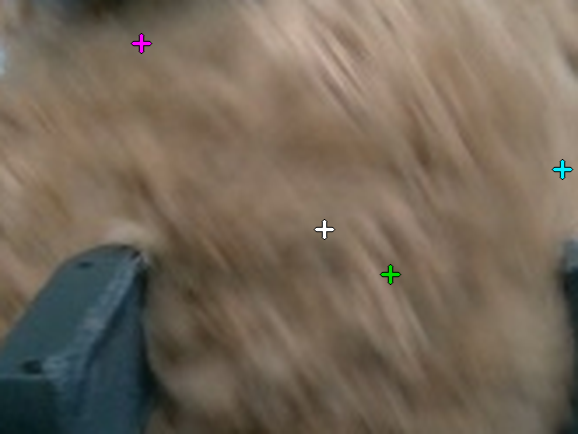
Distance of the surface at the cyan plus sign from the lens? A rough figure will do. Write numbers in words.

Four inches

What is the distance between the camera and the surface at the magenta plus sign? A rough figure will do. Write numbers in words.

Four inches

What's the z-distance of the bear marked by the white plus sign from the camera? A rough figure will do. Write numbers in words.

Three inches

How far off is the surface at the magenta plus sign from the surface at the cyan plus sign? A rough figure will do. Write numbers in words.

Two inches

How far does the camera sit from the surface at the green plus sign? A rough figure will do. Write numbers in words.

Three inches

